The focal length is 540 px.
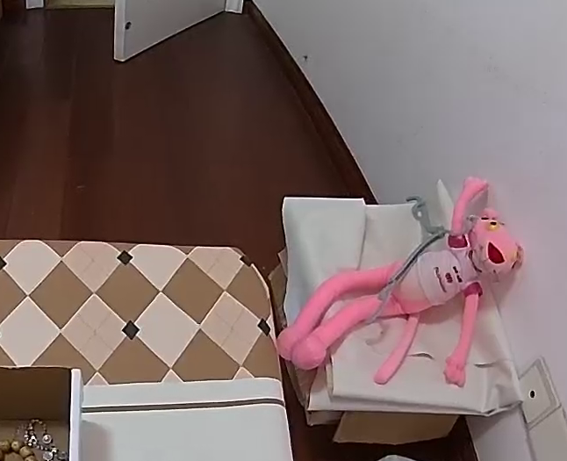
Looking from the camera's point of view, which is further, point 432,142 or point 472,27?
point 432,142

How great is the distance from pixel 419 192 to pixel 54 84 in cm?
114.8

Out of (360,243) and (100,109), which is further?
(100,109)

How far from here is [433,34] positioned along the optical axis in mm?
1051

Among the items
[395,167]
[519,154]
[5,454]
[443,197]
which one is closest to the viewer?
[5,454]

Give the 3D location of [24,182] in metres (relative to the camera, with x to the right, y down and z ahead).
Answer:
(-0.617, -0.140, 1.216)

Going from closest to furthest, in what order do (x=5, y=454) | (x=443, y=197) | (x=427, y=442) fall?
(x=5, y=454), (x=427, y=442), (x=443, y=197)

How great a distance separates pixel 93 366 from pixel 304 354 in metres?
0.408

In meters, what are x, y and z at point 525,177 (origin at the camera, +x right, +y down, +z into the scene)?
(0.398, -0.106, 0.824)

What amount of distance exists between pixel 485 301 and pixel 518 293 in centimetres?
6.0

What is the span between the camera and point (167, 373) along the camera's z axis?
16.55 inches

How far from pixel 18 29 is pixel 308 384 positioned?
1.846m

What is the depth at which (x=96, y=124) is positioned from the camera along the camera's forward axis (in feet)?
4.788

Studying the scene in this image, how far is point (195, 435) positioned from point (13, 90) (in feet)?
4.934

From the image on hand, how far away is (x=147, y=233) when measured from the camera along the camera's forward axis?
1.184m

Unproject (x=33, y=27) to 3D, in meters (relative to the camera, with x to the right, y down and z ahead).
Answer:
(-0.913, -0.870, 1.916)

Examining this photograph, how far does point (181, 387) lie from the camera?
41.4 centimetres

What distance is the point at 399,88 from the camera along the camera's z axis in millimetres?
1201

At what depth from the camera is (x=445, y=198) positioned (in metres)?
0.985

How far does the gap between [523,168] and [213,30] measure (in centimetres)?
164.2

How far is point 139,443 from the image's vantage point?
36.9 cm

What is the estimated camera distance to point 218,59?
1945mm

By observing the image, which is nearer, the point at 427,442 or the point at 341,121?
the point at 427,442
